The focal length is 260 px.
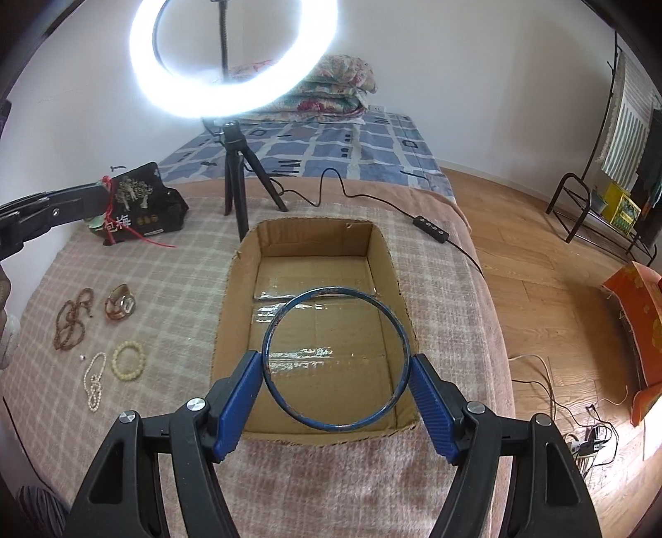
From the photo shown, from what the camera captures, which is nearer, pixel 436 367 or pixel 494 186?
pixel 436 367

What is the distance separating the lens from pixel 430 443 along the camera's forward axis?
0.687ft

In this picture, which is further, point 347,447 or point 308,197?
point 308,197

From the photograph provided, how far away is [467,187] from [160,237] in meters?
1.526

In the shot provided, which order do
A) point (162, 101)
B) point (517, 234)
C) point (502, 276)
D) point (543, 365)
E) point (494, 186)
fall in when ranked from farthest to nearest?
point (494, 186), point (517, 234), point (502, 276), point (543, 365), point (162, 101)

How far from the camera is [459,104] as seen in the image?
1.089 meters

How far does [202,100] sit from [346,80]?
31.19 inches

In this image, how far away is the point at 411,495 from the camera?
175 millimetres

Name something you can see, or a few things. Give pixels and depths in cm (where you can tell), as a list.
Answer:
- box [235,298]: 26.1 cm
- tripod [235,182]: 32.5 cm
- blue bangle [336,359]
- cream bracelet [128,359]
- black bag [140,202]: 34.9 cm

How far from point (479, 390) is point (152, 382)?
1.260 feet

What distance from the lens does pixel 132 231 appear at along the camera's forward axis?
380 mm

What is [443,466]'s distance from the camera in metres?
0.191

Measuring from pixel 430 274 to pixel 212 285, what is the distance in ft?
1.034

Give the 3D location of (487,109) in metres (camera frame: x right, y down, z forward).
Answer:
(0.944, -1.092, 1.051)

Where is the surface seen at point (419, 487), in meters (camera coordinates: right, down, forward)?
(0.084, 0.194, 0.180)

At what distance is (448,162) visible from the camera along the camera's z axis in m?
1.408

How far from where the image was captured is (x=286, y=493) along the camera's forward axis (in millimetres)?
176

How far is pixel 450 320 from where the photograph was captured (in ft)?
0.991
